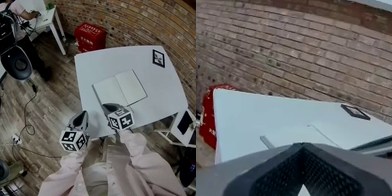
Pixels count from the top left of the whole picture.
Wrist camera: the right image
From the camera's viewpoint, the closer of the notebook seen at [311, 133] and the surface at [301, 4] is the notebook seen at [311, 133].
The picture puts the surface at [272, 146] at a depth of 298 millimeters.
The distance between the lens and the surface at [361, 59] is 857 millimeters.
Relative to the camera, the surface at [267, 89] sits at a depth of 1102 millimeters.
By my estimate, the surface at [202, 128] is 1160 millimeters from the camera.
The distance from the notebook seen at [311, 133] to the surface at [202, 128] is 1156 millimeters.
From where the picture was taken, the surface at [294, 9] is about 934 millimeters away.
